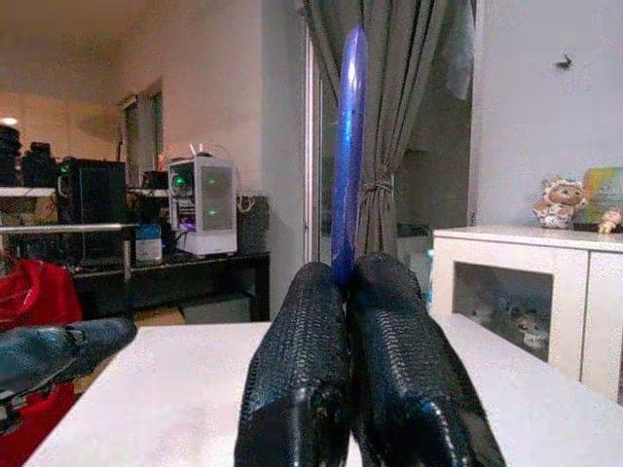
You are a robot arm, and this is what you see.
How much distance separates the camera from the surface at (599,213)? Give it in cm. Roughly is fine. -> 100
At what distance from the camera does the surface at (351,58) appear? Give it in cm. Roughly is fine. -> 8
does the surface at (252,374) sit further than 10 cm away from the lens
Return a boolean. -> false
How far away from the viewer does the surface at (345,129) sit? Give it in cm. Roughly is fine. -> 7
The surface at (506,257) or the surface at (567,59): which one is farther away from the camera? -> surface at (567,59)
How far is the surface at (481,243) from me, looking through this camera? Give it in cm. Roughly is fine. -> 98
